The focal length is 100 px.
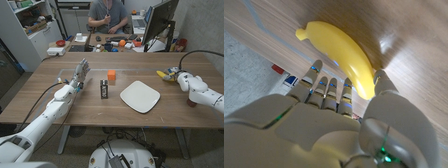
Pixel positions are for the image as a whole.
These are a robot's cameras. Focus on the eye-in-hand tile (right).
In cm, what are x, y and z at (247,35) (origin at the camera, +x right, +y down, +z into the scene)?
(-26.3, -13.4, 35.1)

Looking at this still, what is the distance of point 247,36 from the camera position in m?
0.353

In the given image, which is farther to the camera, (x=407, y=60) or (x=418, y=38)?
(x=407, y=60)

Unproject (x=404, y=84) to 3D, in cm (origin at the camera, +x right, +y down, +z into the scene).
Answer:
(10.4, 0.1, 14.4)

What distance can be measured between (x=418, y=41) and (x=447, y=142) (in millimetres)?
301

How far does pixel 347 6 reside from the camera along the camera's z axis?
4.00 inches

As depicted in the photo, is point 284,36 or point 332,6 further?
point 284,36

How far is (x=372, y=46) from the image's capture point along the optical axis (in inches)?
4.81

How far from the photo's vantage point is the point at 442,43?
7.8 cm

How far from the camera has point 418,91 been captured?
0.138 metres

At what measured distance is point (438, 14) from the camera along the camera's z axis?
67mm

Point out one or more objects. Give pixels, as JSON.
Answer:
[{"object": "yellow banana", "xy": [339, 51]}]

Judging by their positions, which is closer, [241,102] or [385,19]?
[385,19]

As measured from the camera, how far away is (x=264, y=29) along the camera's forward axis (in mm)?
248

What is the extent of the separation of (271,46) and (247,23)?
64 mm

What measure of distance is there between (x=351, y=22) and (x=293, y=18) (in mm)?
97

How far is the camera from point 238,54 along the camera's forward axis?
21.22 inches

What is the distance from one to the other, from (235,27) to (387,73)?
0.431m
